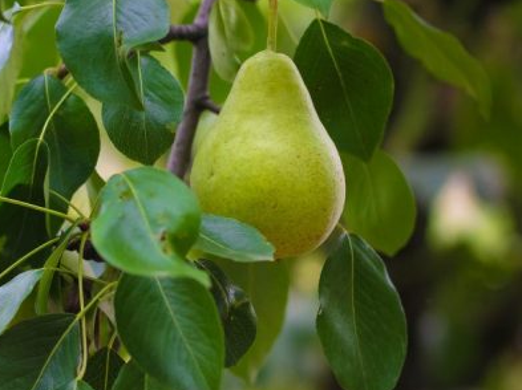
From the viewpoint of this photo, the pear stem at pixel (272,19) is 0.723 m away.
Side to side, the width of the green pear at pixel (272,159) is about 0.063 m.
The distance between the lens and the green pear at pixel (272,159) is 0.676 m.
